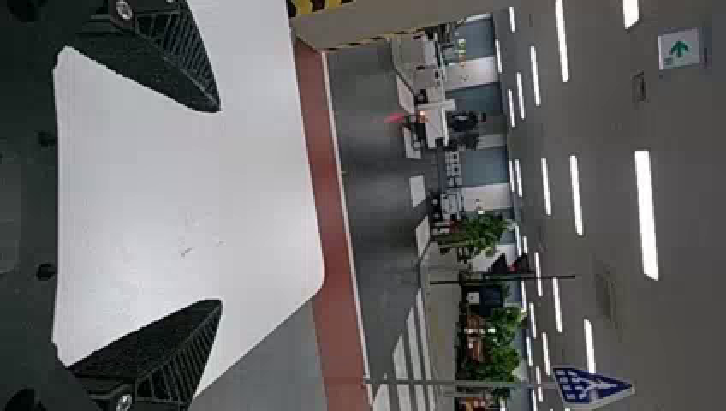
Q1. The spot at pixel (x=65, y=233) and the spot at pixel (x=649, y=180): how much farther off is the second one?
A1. 3.17 metres

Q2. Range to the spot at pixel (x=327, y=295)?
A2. 2.72 metres

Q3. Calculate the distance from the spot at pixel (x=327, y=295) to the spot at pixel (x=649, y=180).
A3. 3.13 metres

